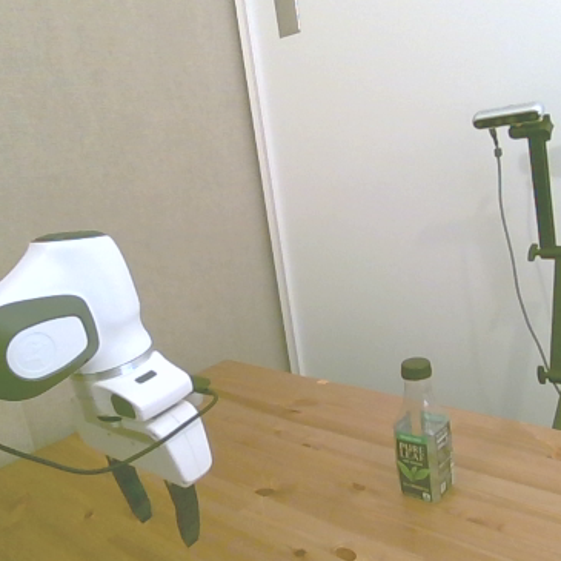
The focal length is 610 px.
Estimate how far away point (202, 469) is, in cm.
58.3
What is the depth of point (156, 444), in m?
0.587
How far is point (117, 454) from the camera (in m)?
0.652
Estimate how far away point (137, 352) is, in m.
0.589
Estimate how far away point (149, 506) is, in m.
0.706
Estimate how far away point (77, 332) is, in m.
0.527
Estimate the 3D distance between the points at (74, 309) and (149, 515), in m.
0.306
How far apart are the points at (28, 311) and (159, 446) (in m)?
0.179
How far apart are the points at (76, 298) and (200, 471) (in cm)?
19.9
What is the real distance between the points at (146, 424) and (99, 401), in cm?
5.5
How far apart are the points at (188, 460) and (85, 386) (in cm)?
12.2
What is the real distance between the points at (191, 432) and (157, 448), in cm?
4.1
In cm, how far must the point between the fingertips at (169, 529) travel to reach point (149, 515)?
4.0
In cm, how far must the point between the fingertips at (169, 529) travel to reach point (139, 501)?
4.9
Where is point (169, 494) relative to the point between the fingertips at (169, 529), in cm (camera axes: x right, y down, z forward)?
1.4, -5.9, -5.8
